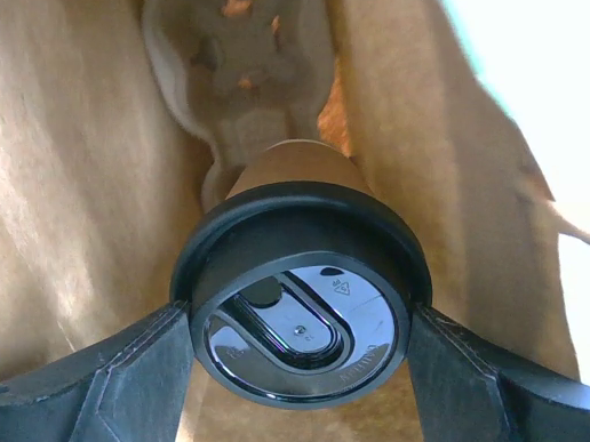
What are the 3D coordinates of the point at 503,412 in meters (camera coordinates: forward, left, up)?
(0.060, -0.029, -0.026)

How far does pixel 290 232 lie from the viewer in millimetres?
116

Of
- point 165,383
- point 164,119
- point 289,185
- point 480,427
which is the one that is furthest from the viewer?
point 164,119

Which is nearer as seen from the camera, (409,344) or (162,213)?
(409,344)

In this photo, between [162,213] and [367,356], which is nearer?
[367,356]

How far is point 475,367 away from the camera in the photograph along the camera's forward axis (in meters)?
0.085

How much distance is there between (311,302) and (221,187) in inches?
5.48

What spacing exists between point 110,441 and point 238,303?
51 mm

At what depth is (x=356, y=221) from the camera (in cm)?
12.3

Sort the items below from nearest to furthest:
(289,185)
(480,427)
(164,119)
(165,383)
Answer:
(480,427), (165,383), (289,185), (164,119)

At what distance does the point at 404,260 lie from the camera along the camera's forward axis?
0.126m

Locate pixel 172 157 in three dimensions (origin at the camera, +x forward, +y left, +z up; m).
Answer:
(0.230, 0.062, 0.032)

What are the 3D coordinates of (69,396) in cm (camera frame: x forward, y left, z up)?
(6.5, 3.3, -2.6)

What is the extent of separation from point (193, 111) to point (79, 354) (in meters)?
0.161

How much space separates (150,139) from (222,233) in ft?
0.372

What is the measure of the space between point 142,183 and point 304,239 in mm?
129

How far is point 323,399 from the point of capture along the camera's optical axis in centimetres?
13.5

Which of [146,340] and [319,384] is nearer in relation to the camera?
[146,340]

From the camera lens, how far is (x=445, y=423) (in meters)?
0.088

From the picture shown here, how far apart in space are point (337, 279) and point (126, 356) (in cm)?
5.3

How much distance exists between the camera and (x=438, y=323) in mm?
111

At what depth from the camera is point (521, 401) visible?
0.215 ft

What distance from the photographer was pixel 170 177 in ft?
0.755
